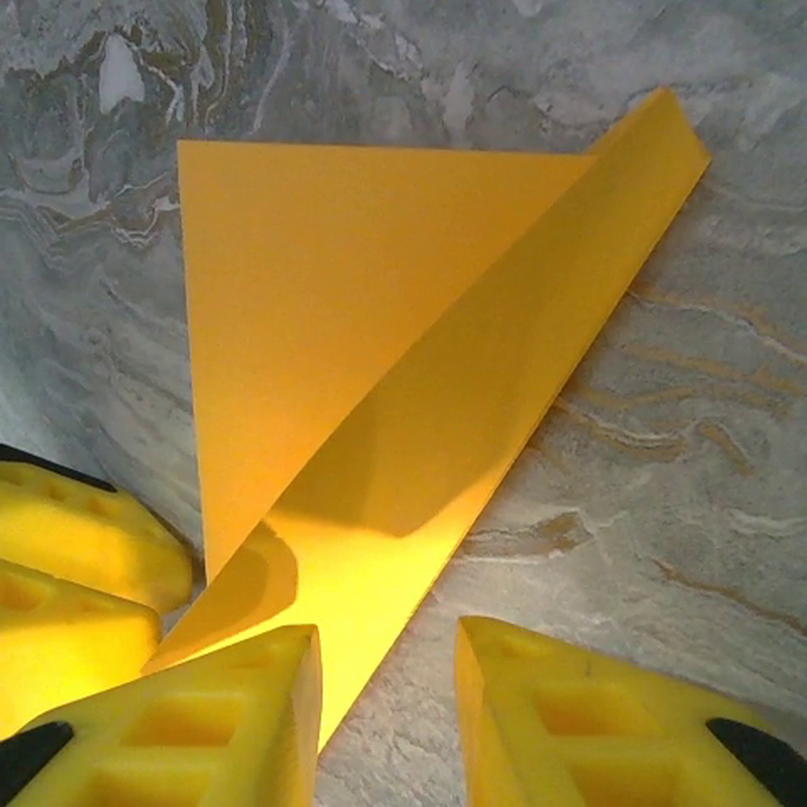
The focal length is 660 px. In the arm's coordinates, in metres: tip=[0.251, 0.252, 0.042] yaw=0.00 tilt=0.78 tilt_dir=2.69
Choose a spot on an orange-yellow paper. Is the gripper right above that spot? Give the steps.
Orange-yellow paper: at (397, 303)
Where the gripper would land: (495, 591)
Gap right in the image ≈ -0.018 m
Gap up in the image ≈ 0.050 m
Image right, in the arm's axes = (cos(yaw), sin(yaw)) = (cos(0.00), sin(0.00)) = (1.000, 0.000)
Image up, in the arm's axes = (-sin(yaw), cos(yaw)) = (0.000, 1.000)
Move = gap right × image right + gap up × image up = -0.018 × (1.000, 0.000) + 0.050 × (0.000, 1.000) = (-0.018, 0.050) m
Goal = tip + move = (0.251, 0.252) + (-0.018, 0.050) = (0.233, 0.302) m
Distance to move = √((-0.018)² + 0.050²) = 0.053 m
Lined up (within 0.02 m)? 0.053 ≥ 0.02, so no
